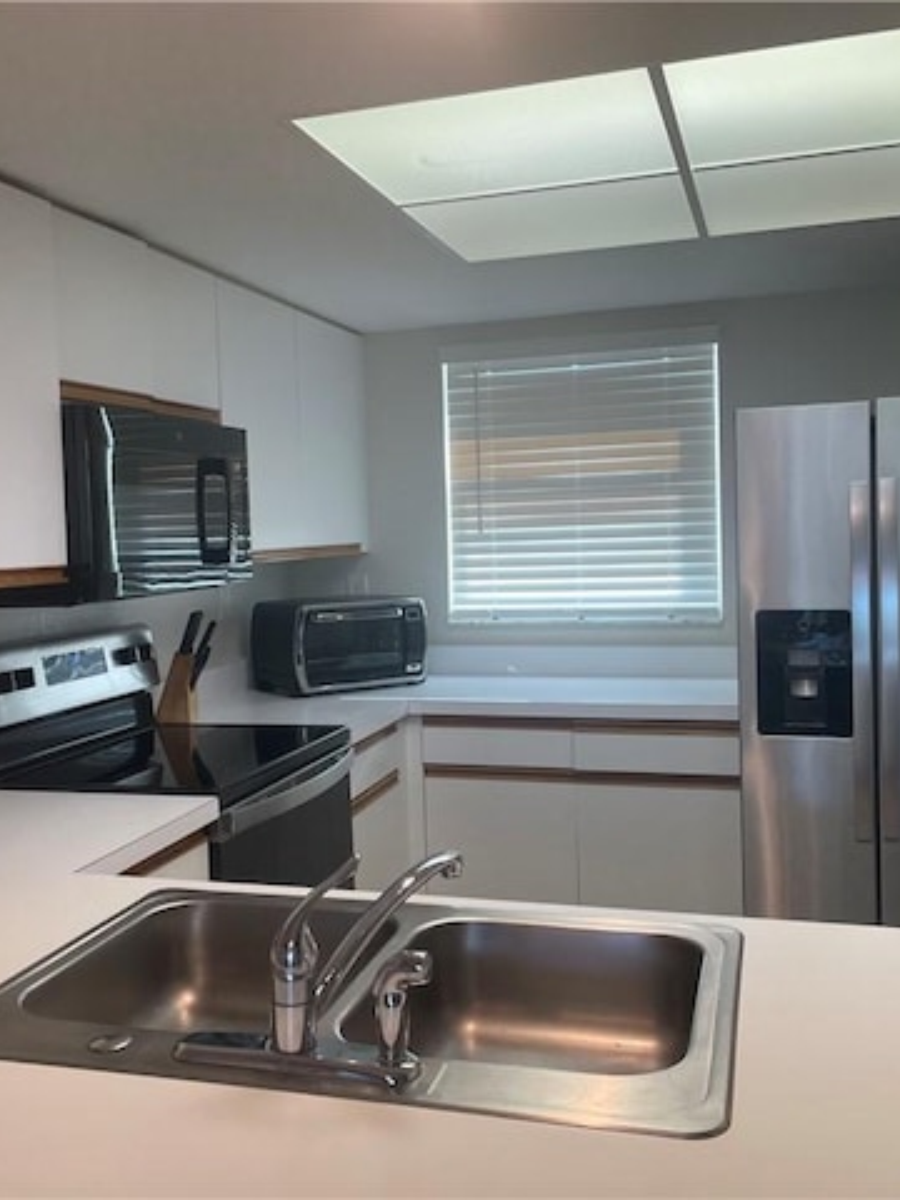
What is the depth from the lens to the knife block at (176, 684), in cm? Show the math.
Edge pixels: (180, 654), (175, 724)
Real size across the view ≈ 19.5 cm
Size in the image = √((180 - 175)² + (724 - 654)²) = 70 px
Focal length ≈ 1100 px
Distance = focal length × real size / size in the image = 1100 × 19.5 / 70 = 306.4 cm
